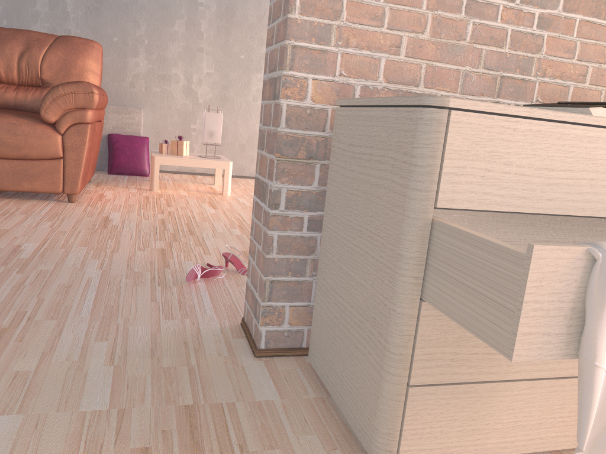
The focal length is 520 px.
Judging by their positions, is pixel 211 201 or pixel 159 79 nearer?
pixel 211 201

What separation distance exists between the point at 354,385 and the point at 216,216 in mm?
2076

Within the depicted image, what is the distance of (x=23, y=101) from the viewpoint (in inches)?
126

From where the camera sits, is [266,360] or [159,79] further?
[159,79]

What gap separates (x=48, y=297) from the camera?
1.48 meters

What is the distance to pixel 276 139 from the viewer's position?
116 cm

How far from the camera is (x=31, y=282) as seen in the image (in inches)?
62.5

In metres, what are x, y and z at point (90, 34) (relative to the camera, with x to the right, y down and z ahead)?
(-1.72, -1.56, 4.25)

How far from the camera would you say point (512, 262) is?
0.61m

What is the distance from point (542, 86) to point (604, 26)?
224 mm

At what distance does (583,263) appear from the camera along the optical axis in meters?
0.61

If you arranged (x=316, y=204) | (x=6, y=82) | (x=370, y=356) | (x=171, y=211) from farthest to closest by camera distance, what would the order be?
(x=6, y=82) → (x=171, y=211) → (x=316, y=204) → (x=370, y=356)

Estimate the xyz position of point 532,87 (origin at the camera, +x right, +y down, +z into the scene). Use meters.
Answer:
(0.57, -0.35, 1.30)

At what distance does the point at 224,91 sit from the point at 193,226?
2.36m

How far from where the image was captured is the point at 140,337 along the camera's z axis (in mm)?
1291

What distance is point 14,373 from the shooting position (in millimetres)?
1063

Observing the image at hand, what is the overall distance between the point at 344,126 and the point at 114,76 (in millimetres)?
3839

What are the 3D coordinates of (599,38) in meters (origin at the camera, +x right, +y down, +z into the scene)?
(0.75, -0.48, 1.33)

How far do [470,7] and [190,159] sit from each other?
2632mm

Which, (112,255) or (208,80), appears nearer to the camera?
(112,255)

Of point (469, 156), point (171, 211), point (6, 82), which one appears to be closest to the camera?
point (469, 156)

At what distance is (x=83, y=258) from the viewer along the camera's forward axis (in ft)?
6.18

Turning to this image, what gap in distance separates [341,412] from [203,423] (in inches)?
10.7
